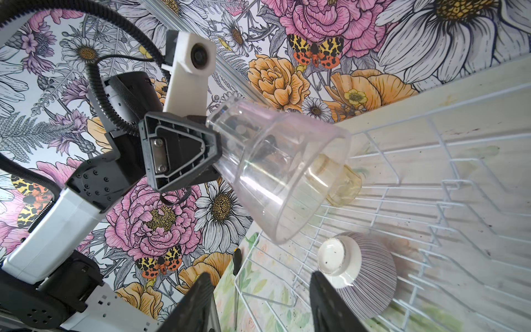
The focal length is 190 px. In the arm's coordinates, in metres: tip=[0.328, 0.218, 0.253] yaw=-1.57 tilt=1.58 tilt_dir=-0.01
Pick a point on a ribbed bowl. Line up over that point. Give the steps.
Ribbed bowl: at (362, 274)
Going straight down, the gripper lands: below the picture
Error right in the picture ≈ -0.007 m
Error up in the picture ≈ 0.094 m
Picture right, in the arm's axes = (cos(yaw), sin(yaw)) = (cos(-1.57), sin(-1.57)) = (0.001, -1.000)
Picture up, in the arm's axes = (-sin(yaw), cos(yaw)) = (1.000, 0.001)
Move = error right · picture right + error up · picture up = -0.007 · (0.001, -1.000) + 0.094 · (1.000, 0.001) = (0.094, 0.007) m
Goal = tip + move = (0.328, 0.218) + (0.094, 0.007) = (0.422, 0.225) m
Length of the move = √(0.094² + 0.007²) = 0.094 m
Already lined up (within 0.02 m)? 0.094 ≥ 0.02, so no
